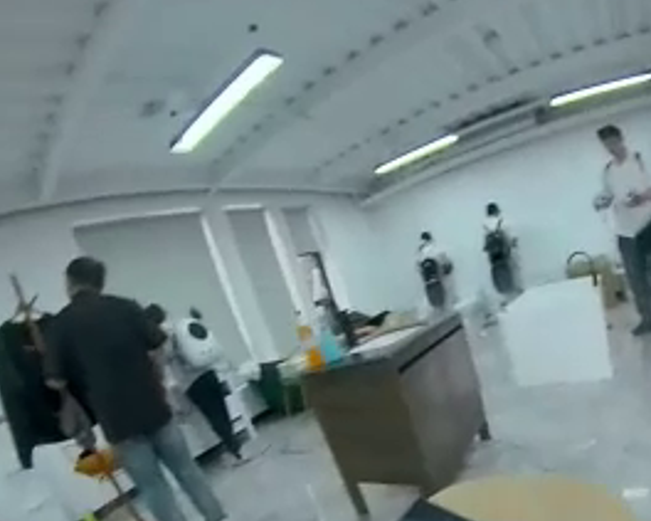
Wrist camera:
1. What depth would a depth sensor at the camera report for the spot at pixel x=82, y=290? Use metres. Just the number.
1.67
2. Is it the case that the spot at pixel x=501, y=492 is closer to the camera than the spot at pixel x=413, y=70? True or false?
True
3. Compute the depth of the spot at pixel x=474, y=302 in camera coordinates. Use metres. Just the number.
5.49
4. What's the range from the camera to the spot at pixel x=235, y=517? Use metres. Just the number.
1.81
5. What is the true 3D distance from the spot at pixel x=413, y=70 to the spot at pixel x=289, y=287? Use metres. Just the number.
3.01
